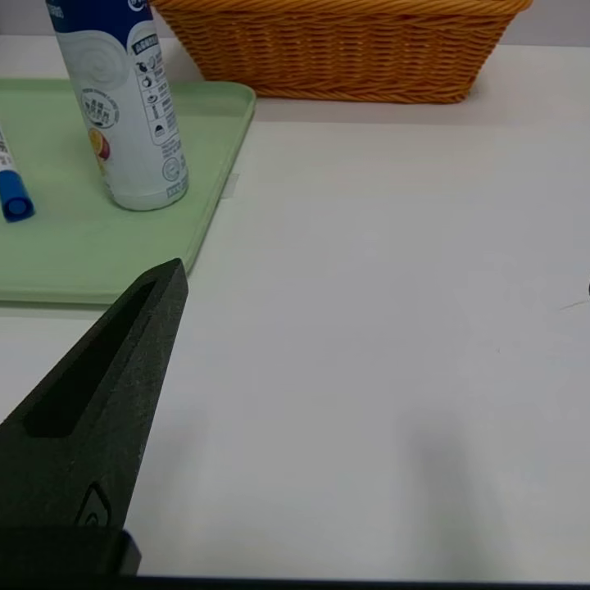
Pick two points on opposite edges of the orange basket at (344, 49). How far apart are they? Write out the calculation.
Actual size: about 24.1 cm
Edge pixels: (187, 52), (492, 52)
Size in the image = 492 - 187 = 305 px
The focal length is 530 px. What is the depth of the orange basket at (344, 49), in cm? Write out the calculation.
Distance = focal length * actual size / size in the image = 530 * 24.1 / 305 = 41.9 cm
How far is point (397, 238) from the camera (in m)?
0.307
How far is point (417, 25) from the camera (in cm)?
38.0
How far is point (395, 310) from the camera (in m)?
0.263
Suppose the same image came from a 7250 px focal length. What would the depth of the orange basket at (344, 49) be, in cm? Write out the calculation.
Distance = focal length * actual size / size in the image = 7250 * 24.1 / 305 = 572.9 cm
